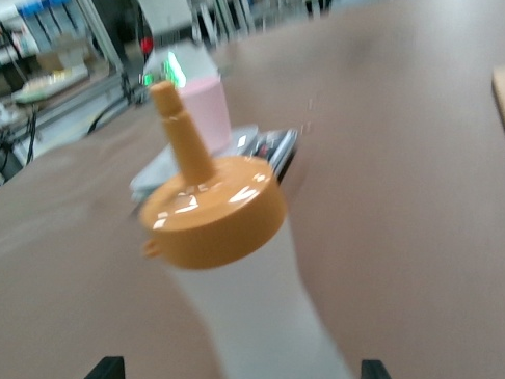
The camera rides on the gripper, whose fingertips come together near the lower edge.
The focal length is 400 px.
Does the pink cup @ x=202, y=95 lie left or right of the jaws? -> Left.
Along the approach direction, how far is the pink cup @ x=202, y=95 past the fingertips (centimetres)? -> 33.3 cm.
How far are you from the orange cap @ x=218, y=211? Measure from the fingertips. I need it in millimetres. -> 71 mm.
